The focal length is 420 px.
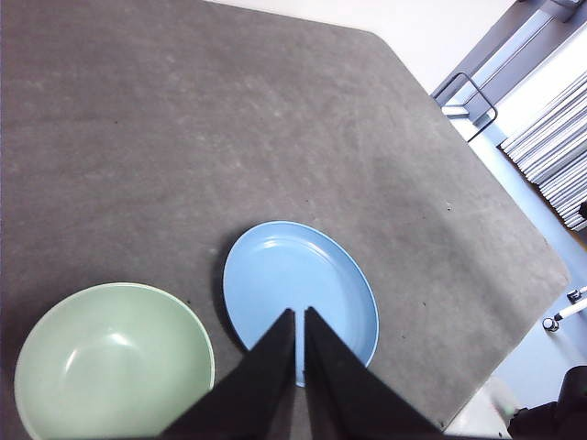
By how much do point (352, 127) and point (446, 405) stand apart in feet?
1.631

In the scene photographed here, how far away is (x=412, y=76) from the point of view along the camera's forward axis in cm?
111.0

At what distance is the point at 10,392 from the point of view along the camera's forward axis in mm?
314

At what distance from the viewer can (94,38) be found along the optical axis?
570 mm

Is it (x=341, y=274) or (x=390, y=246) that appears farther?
(x=390, y=246)

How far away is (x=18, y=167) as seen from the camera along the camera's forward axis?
0.410 meters

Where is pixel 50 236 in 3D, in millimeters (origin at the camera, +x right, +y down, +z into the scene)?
(-231, 15, 388)

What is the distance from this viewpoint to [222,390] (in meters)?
0.079

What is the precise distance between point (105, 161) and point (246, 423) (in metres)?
0.458

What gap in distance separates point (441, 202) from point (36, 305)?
0.679m

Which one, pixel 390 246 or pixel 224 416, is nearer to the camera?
pixel 224 416

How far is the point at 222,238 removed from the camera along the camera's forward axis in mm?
486

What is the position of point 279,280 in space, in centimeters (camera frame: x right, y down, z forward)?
(-2.5, 7.1, 48.7)

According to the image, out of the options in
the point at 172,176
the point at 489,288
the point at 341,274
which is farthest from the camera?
the point at 489,288

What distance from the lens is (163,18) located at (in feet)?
2.225

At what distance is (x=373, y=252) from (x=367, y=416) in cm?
55.3

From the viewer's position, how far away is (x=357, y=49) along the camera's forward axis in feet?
3.356
